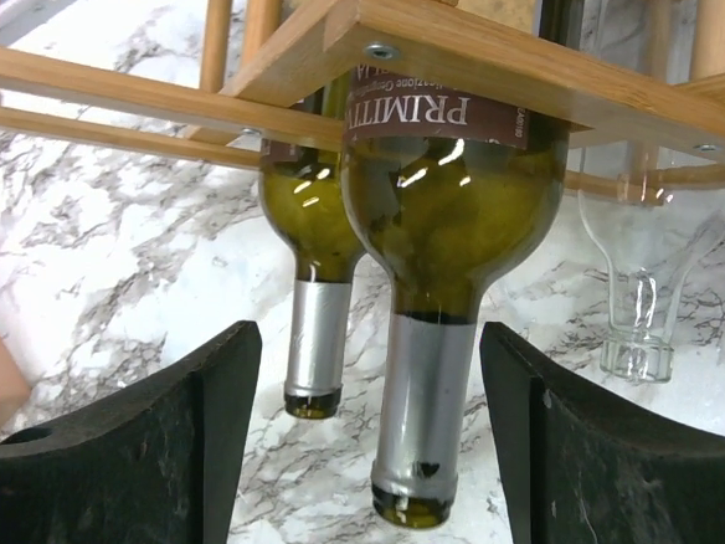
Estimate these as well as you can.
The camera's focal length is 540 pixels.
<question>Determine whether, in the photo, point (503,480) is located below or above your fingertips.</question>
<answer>below</answer>
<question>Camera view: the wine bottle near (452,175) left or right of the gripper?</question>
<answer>right</answer>
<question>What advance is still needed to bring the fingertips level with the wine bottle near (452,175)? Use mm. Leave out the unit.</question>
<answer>32</answer>
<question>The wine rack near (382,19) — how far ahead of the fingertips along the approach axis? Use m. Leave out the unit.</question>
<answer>0.015</answer>
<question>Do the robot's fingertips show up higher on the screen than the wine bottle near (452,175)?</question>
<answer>no</answer>
